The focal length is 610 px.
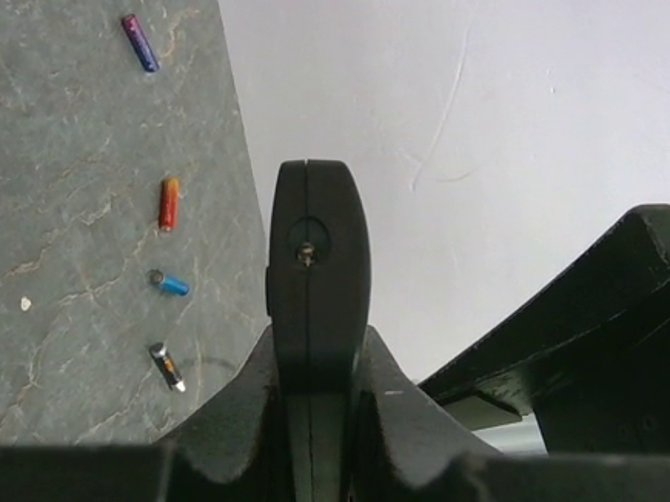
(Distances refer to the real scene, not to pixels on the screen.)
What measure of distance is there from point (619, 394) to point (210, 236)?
42.5cm

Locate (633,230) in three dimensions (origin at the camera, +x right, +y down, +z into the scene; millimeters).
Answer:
(71, -5, 144)

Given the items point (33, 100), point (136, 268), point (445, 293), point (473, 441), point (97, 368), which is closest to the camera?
point (473, 441)

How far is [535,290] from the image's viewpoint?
77.2 cm

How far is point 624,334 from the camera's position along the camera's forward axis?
0.520 ft

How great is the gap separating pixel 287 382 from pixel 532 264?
0.733m

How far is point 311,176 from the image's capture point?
0.285 ft

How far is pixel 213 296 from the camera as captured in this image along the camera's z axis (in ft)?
1.739

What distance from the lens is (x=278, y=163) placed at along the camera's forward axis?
2.466 feet

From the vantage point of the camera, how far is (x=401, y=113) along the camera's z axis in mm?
733

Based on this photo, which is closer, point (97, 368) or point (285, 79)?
point (97, 368)

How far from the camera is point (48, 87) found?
1.062 feet

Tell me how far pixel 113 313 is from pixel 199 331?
0.134m

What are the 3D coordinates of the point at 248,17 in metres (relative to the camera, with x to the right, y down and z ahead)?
(-0.102, -0.274, 0.714)

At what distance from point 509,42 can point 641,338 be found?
0.618 metres

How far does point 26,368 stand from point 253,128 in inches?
20.24

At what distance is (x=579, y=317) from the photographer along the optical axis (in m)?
0.156

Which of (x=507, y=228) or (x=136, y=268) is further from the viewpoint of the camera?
(x=507, y=228)

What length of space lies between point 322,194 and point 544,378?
0.123m

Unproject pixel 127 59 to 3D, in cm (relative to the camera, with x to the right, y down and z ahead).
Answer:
(-14.6, -13.5, 42.6)

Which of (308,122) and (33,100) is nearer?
(33,100)

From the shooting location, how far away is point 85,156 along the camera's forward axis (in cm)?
35.1

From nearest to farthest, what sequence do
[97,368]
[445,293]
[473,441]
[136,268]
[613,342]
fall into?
[473,441] → [613,342] → [97,368] → [136,268] → [445,293]
